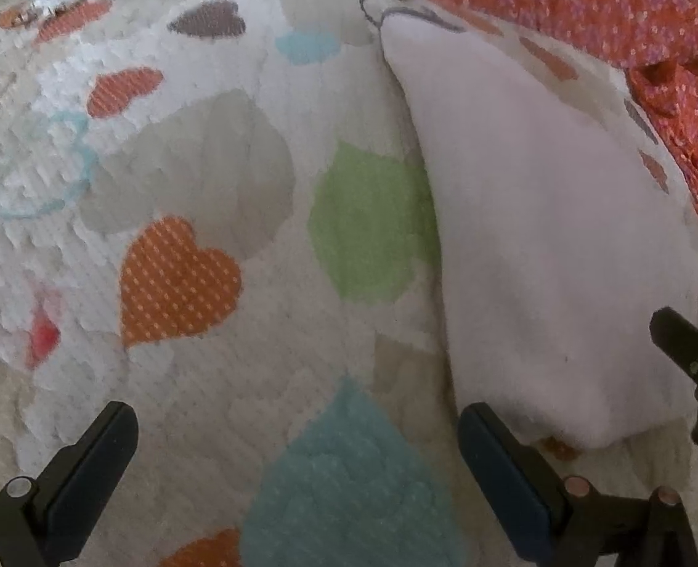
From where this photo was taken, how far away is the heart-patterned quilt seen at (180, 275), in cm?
Relative to the camera, the heart-patterned quilt seen at (180, 275) sits at a depth of 14.6cm.

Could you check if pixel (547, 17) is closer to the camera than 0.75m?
yes

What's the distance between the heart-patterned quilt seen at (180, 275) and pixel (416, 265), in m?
The distance of the heart-patterned quilt seen at (180, 275) from pixel (416, 265) is about 0.104m.

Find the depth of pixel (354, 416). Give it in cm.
Looking through the camera, pixel (354, 416) is about 13.4cm away.

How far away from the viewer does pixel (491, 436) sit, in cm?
In this image, the depth of pixel (491, 436) is roughly 9.2cm.

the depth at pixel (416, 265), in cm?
The camera sees pixel (416, 265) at a depth of 17.2cm.

